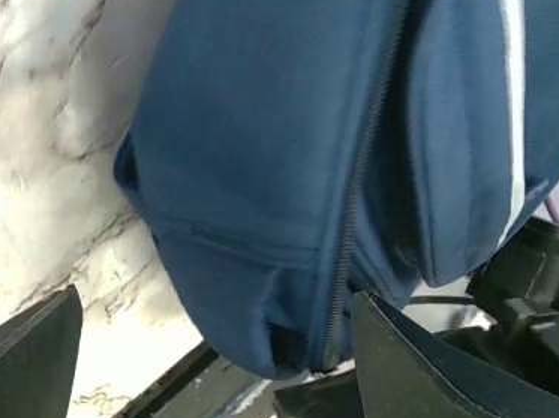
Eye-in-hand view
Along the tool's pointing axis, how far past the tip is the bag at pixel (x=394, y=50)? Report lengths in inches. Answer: 2.1 in.
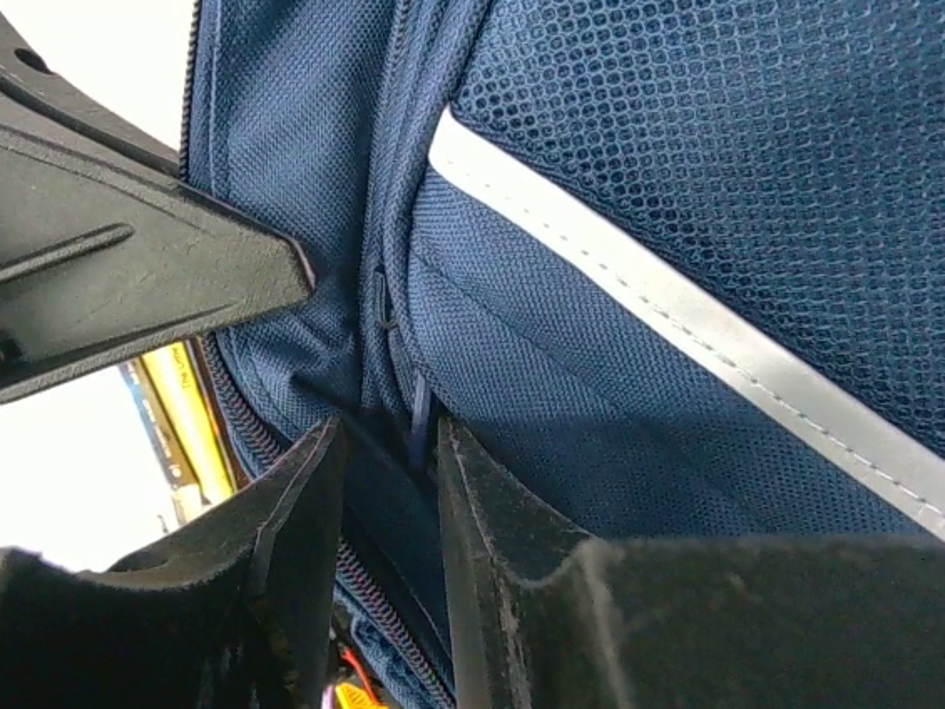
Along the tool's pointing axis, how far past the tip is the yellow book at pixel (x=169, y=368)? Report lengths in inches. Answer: 7.7 in.
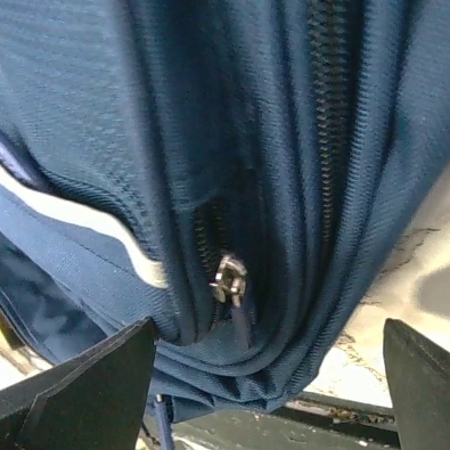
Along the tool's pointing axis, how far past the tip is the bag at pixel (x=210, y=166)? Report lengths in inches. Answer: 0.4 in.
